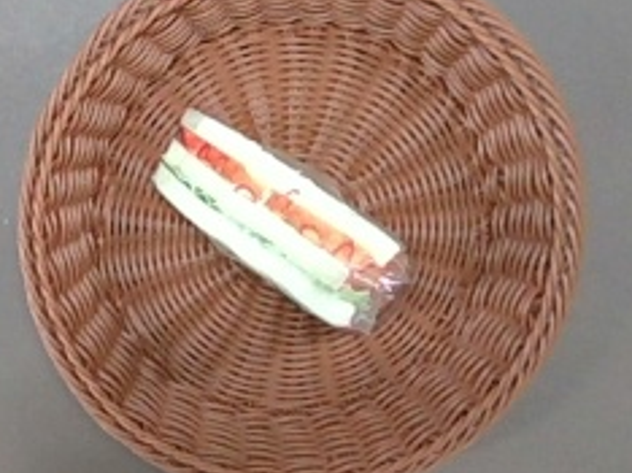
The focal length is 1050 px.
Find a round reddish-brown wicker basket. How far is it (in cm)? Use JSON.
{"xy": [347, 55], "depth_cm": 56.5}
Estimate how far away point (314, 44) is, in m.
0.56
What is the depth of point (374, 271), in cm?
47.2
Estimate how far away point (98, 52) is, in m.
0.52
